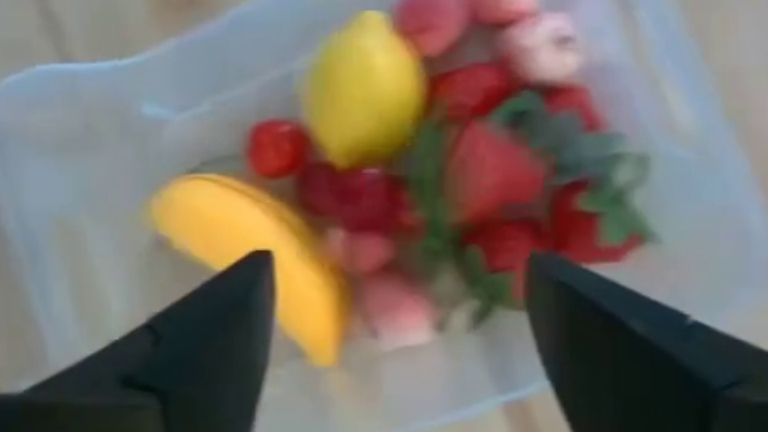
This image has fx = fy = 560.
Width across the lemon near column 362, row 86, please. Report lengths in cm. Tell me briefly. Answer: 4.7 cm, roughly.
